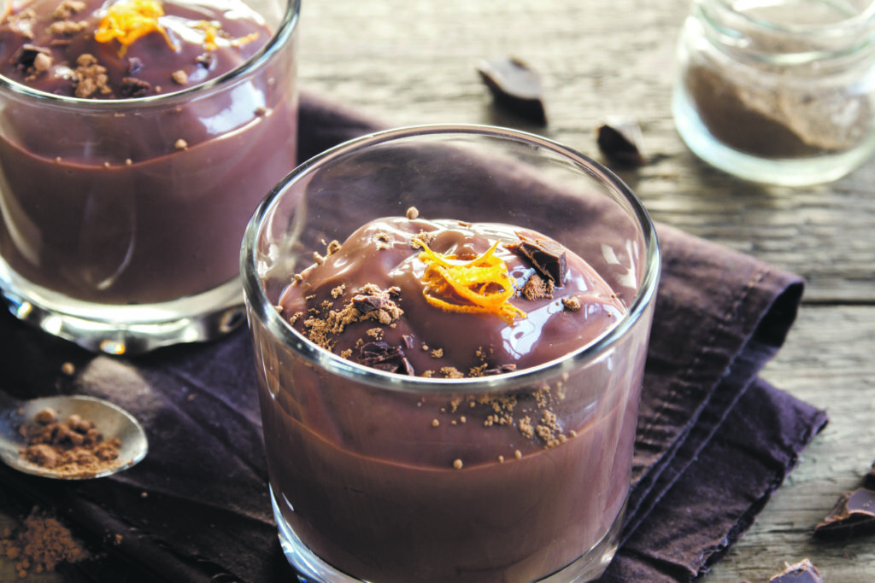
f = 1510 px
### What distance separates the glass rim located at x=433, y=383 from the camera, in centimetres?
Estimated at 25.0 cm.

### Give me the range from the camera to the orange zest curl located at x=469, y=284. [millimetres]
275 mm, roughly.

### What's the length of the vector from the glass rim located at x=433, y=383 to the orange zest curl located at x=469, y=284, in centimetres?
That's roughly 3.1 cm.

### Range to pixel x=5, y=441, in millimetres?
Approximately 330 mm.

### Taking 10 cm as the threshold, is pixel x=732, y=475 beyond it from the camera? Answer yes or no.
Yes

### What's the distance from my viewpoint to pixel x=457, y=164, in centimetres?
Around 31.7 cm.

